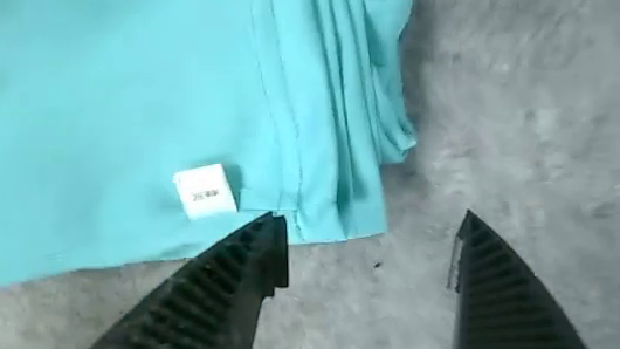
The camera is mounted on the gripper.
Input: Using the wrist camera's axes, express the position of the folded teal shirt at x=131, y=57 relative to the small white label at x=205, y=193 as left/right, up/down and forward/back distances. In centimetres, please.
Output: Left 2.2 centimeters, up 4.4 centimeters, back 0.8 centimeters
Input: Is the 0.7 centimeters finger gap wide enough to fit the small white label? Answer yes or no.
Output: No
